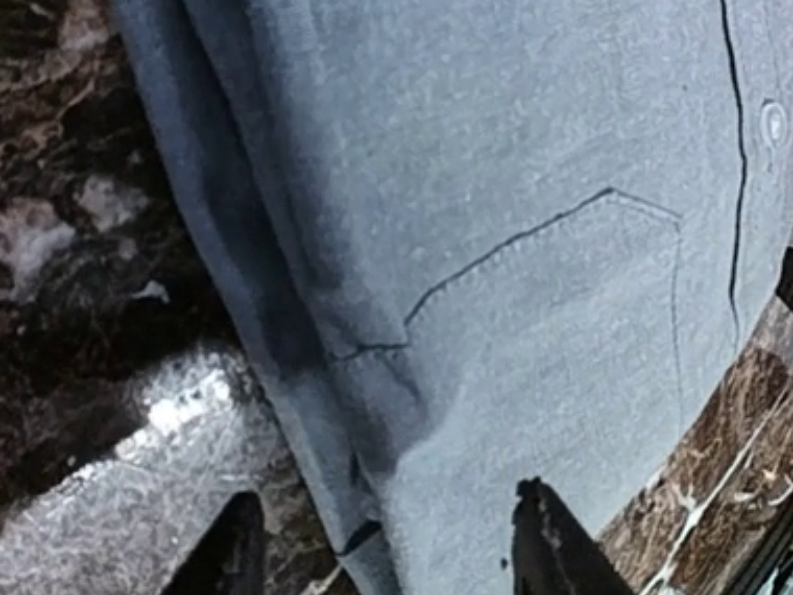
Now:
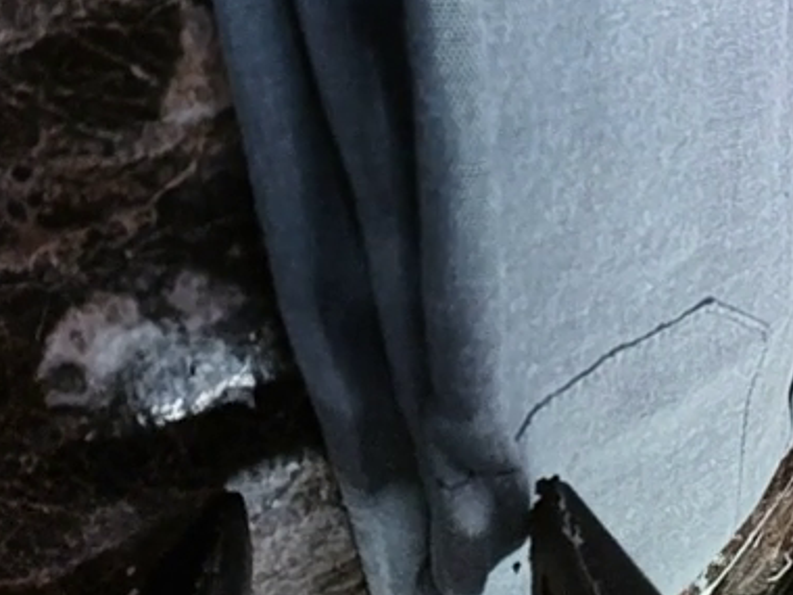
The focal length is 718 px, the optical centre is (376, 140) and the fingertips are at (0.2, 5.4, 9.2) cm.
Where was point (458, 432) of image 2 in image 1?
[333, 301]
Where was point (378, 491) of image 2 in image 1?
[291, 379]
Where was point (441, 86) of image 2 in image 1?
out of view
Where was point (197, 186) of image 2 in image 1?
[96, 102]
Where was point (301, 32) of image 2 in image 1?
out of view
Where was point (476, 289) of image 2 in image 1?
[319, 158]
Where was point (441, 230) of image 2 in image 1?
[280, 108]
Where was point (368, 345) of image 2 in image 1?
[263, 238]
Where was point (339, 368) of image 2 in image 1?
[234, 256]
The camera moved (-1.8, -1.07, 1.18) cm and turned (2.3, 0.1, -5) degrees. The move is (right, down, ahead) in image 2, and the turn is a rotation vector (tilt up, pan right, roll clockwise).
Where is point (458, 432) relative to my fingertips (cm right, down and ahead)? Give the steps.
Match in image 1: (333, 301)
Lens distortion: large, but it mostly cancels out here
Without the rotation = (333, 301) rotated by (-2.3, -0.1, 5) degrees = (316, 327)
Parallax in x = 316 − 458 = -142 px
Pixels from centre = 316 − 376 = -60 px
Depth = (focal length × move right − pixels from centre × move ahead) ÷ parallax = (718 × (-1.8) − (-60) × 1.18) ÷ (-142) = (-1292.4 − (-70.8)) ÷ (-142) = -1221.6 ÷ (-142) = 8.6 cm
Right of the camera ≈ 1.0 cm
Down from the camera ≈ 3.7 cm
Offset = (right, down, depth) − fingertips = (1.0, 3.7, 8.6) − (0.2, 5.4, 9.2) = (0.8, -1.7, -0.6) cm
If I closed now, would that point be between the fingertips? maybe
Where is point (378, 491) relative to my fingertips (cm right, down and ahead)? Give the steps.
Match in image 1: (291, 379)
Lens distortion: large, but it mostly cancels out here
Without the rotation = (291, 379) rotated by (-2.3, -0.1, 5) degrees = (266, 403)
Parallax in x = 266 − 378 = -112 px
Pixels from centre = 266 − 376 = -110 px
Depth = (focal length × move right − pixels from centre × move ahead) ÷ parallax = (718 × (-1.8) − (-110) × 1.18) ÷ (-112) = (-1292.4 − (-129.8)) ÷ (-112) = -1162.6 ÷ (-112) = 10.4 cm
Right of the camera ≈ 0.0 cm
Down from the camera ≈ 5.5 cm
Offset = (right, down, depth) − fingertips = (0.0, 5.5, 10.4) − (0.2, 5.4, 9.2) = (-0.2, 0.1, 1.2) cm
If I closed now, would that point be between the fingertips? maybe
